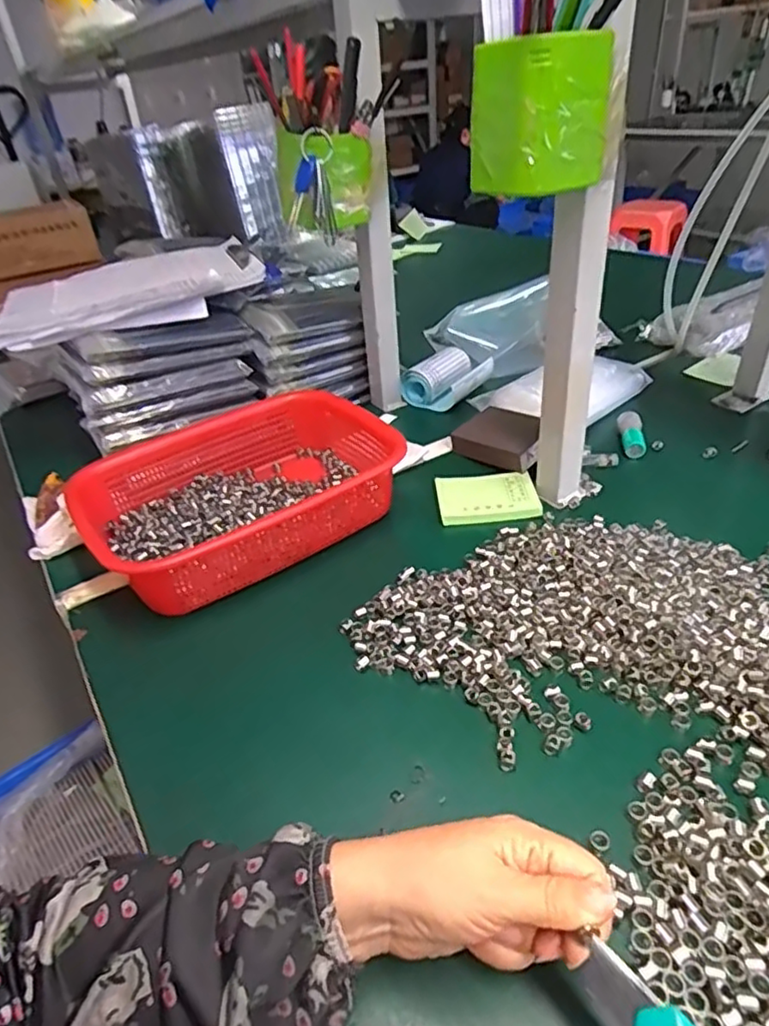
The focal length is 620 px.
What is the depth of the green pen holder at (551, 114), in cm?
39.9
